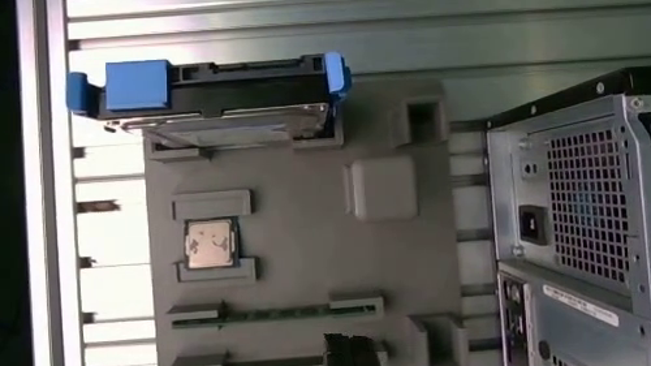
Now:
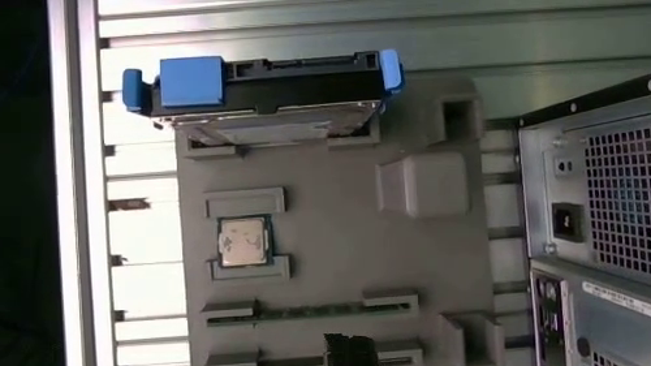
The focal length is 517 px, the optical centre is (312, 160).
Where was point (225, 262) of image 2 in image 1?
[192, 264]
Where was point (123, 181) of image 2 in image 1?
[92, 183]
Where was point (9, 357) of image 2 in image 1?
out of view
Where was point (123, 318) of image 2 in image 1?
[92, 320]
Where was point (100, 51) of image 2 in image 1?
[69, 53]
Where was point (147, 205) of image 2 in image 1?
[116, 206]
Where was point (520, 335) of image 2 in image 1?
[485, 338]
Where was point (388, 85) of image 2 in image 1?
[332, 88]
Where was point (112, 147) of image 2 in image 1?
[82, 149]
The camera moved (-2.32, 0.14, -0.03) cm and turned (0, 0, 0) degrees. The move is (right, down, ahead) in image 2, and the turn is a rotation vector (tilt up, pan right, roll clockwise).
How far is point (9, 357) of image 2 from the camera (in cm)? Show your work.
Match in image 1: out of view, so can't triangulate
Estimated depth: about 116.0 cm
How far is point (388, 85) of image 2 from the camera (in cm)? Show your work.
Match in image 1: (332, 88)
Lens distortion: small
With the camera's turn undone = (332, 88) rotated by (0, 0, 0) degrees = (332, 88)
Disparity in x = 332 - 388 = -56 px
Pixels from centre = 332 - 312 = 20 px
Depth = (focal length * move right - pixels from centre * move ahead) / disparity = (517 * (-2.32) - 20 * (-0.03)) / (-56) = (-1199.44 - (-0.6)) / (-56) = -1198.84 / (-56) = 21.4 cm
